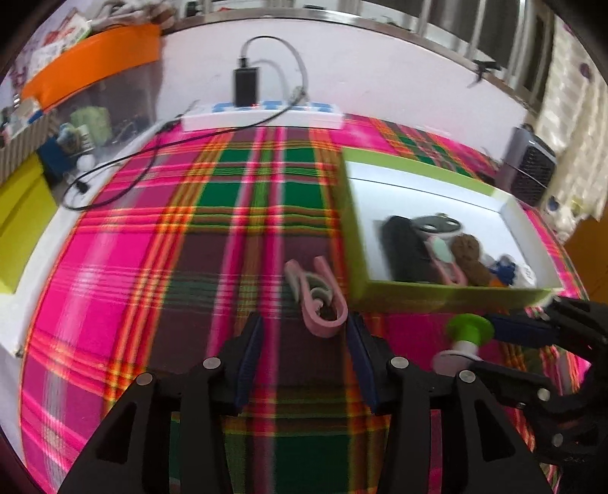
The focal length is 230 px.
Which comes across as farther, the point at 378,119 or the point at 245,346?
the point at 378,119

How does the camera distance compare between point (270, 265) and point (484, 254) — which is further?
point (484, 254)

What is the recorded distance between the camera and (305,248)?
165 millimetres

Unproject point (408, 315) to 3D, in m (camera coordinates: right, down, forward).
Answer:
(0.068, 0.037, 0.138)

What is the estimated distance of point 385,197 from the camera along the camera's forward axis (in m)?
0.211

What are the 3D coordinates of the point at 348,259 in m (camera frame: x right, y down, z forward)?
(0.029, 0.001, 0.152)

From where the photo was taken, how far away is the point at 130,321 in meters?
0.116

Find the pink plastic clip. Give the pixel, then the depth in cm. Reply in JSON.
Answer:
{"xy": [317, 300], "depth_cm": 13.0}

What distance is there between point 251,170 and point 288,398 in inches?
8.11

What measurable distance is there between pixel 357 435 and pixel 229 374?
0.244 ft

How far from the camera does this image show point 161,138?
28.4cm

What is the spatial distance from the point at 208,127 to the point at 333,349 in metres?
0.349

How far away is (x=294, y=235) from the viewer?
17.2cm

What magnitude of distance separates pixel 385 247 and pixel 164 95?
1.669ft

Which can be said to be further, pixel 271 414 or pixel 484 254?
pixel 484 254

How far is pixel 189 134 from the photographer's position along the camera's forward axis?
29.0cm

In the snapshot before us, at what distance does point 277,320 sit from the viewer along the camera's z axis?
130 mm

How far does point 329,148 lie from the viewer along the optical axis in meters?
0.272
